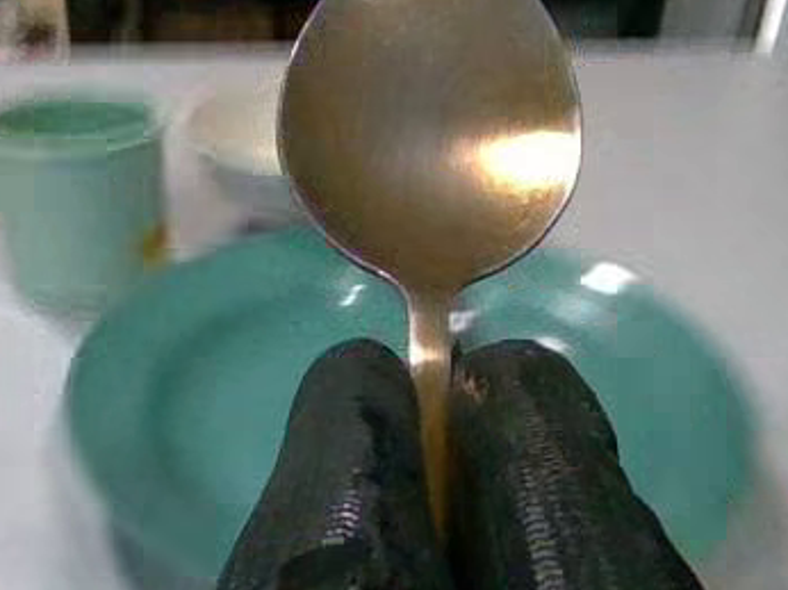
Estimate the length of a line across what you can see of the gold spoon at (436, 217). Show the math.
Real span ≈ 3.4 cm
Edge pixels: (346, 257), (582, 154)
Apparent span = √((582 − 346)² + (257 − 154)²) = 257 px
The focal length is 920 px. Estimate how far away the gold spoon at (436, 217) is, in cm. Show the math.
Distance = focal length × real span ÷ apparent span = 920 × 3.4 ÷ 257 = 12.2 cm
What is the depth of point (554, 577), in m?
0.063
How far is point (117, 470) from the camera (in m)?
0.289
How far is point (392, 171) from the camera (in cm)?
12.1
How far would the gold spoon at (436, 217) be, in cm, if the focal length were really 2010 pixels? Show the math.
Distance = focal length × real span ÷ apparent span = 2010 × 3.4 ÷ 257 = 26.6 cm
